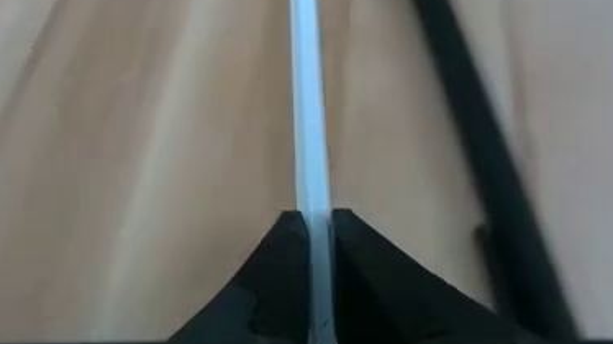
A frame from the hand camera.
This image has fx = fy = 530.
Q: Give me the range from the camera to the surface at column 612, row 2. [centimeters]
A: 13.7
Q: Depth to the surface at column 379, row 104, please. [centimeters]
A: 10.9
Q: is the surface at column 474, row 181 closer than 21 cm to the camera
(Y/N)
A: Y
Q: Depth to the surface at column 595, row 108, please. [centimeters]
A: 11.9
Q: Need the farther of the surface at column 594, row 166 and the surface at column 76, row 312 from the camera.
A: surface at column 594, row 166
